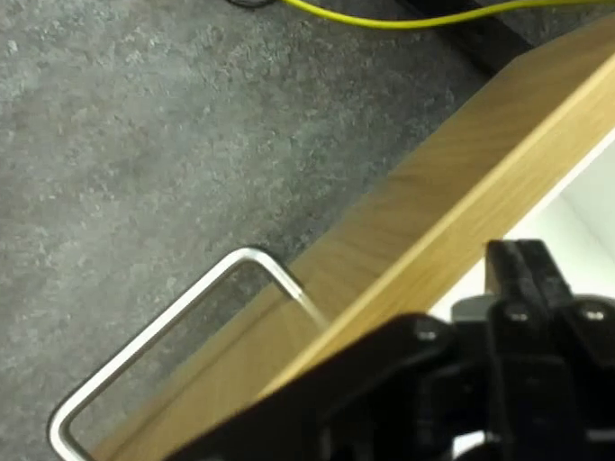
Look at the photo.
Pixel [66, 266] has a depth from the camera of 1007 mm.
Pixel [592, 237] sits 327 mm from the camera.
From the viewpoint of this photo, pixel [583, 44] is 240 mm away.
